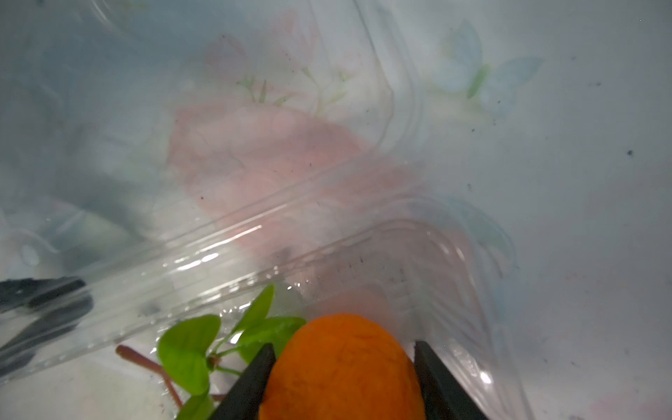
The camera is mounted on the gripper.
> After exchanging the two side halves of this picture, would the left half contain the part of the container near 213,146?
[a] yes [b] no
b
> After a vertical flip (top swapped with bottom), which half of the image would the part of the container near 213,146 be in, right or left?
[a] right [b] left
b
